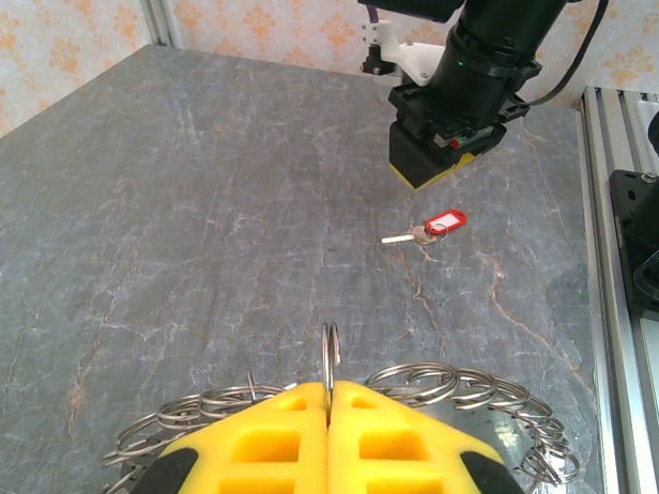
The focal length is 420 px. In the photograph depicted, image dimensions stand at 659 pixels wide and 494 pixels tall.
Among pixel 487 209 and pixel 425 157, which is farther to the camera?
pixel 487 209

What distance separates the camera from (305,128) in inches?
21.58

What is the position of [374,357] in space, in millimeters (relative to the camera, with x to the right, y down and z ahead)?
(35, 86, 327)

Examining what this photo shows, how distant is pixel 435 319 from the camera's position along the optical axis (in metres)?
0.351

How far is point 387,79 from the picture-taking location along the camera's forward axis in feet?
2.096

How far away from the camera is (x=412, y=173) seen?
354 millimetres

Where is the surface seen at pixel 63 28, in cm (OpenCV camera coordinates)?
(-39.2, -32.3, 60.9)

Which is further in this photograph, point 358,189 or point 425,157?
point 358,189

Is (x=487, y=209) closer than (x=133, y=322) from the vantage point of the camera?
No

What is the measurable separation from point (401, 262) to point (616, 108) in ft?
1.392

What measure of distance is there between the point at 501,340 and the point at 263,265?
213 mm

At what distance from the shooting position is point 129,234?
0.417 metres

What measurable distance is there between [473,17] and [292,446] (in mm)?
280

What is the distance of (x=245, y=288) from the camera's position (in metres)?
0.372

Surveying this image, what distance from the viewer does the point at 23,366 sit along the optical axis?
1.053ft

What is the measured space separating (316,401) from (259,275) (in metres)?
0.308

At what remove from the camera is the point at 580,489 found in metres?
0.266
